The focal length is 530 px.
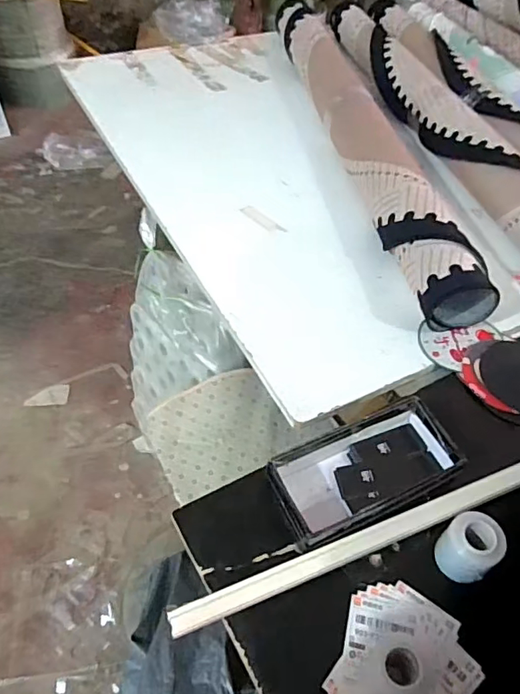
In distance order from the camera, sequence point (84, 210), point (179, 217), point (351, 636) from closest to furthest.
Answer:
point (351, 636) < point (179, 217) < point (84, 210)

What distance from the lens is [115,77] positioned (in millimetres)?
1307

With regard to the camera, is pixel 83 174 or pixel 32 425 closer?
pixel 32 425

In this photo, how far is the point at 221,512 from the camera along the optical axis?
0.62 metres

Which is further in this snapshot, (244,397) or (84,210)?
(84,210)

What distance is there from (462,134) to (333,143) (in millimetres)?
253

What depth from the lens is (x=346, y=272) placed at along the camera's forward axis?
0.91 metres

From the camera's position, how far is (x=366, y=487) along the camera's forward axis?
0.62 metres

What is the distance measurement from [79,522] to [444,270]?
110.8cm

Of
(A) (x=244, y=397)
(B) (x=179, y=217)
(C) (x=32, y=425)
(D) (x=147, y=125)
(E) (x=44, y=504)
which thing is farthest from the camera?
(C) (x=32, y=425)

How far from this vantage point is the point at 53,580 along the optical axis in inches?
48.88

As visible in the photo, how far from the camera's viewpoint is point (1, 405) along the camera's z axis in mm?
1583

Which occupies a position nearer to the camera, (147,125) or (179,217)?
(179,217)

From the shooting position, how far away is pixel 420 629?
1.723 feet

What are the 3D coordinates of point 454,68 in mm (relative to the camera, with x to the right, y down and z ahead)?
(432, -610, 1187)

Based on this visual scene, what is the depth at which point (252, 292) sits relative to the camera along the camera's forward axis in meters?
0.87

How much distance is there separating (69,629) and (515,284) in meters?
1.18

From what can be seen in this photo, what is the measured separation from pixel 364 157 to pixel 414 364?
490mm

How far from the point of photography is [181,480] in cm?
102.5

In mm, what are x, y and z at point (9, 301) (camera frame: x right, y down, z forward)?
(-826, -145, 1822)

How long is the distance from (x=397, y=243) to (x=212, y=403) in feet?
1.55

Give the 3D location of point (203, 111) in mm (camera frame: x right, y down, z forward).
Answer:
(-124, -522, 1234)

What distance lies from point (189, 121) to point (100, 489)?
3.100 ft
